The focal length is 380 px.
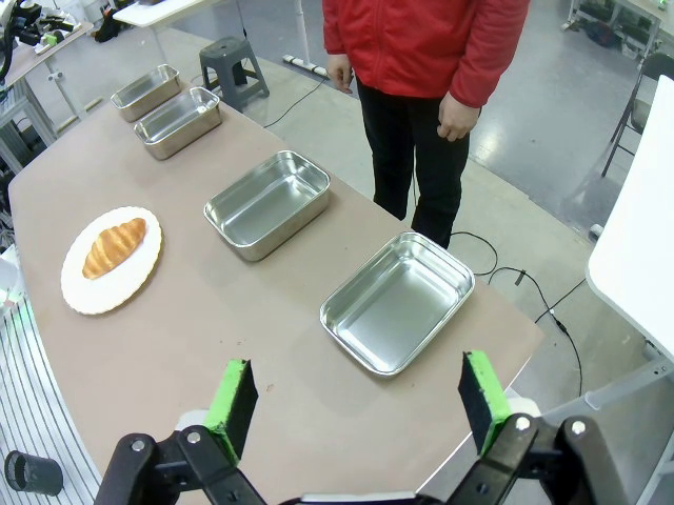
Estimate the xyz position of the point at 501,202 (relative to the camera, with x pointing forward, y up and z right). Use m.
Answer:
(1.715, 0.278, 0.794)

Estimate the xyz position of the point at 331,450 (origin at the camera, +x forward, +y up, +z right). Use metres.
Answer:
(0.420, -0.230, -0.008)

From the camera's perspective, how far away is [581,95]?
2.185 metres

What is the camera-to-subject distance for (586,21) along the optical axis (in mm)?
2899

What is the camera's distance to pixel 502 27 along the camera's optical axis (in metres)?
0.559

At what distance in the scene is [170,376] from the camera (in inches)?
19.01

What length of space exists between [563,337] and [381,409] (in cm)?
121.8

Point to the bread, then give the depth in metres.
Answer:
[116,245], 0.572 metres

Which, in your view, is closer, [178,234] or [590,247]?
[178,234]

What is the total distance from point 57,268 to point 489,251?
5.082 feet

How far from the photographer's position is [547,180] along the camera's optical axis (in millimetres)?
1773

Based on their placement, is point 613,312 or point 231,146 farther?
point 613,312

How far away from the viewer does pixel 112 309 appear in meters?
0.547

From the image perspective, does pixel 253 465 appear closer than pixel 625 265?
Yes

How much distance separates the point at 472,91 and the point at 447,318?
0.509m

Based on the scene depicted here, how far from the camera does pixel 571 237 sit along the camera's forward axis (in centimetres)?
157.4

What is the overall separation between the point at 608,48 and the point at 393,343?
157.60 inches

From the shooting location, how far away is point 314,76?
8.065 ft
